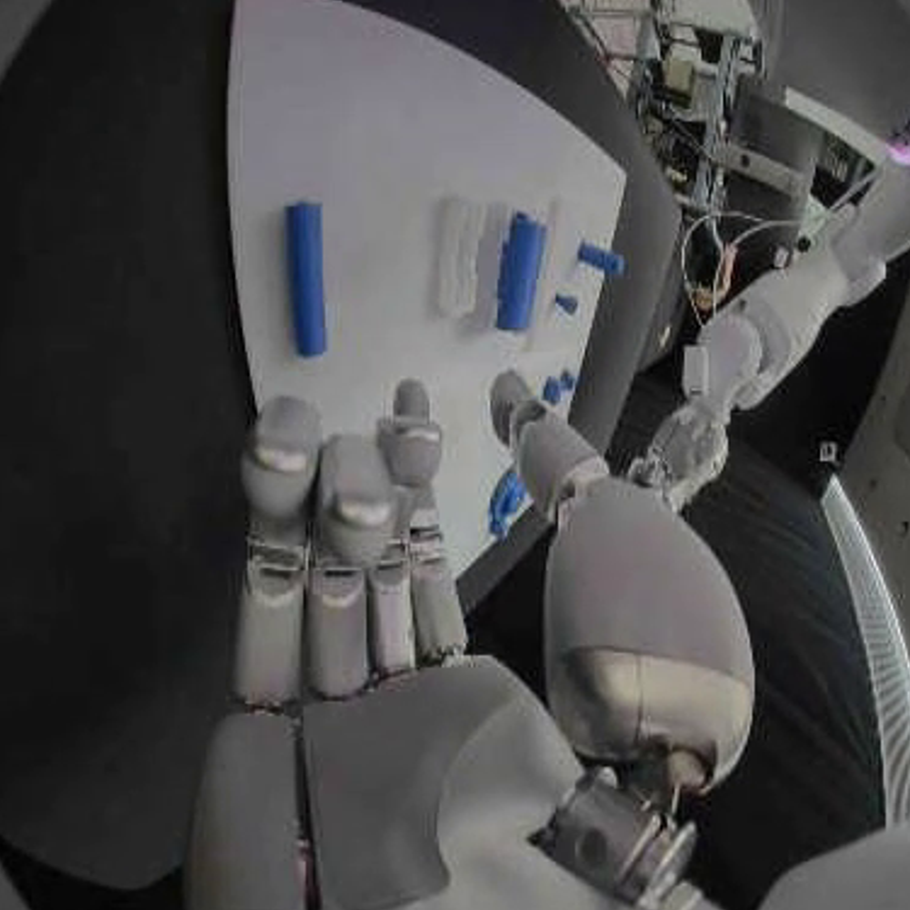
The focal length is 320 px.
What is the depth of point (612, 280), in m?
0.379
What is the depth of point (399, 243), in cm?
14.5
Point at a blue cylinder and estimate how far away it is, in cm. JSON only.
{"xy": [306, 248], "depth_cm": 10.1}
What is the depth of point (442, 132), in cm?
12.9
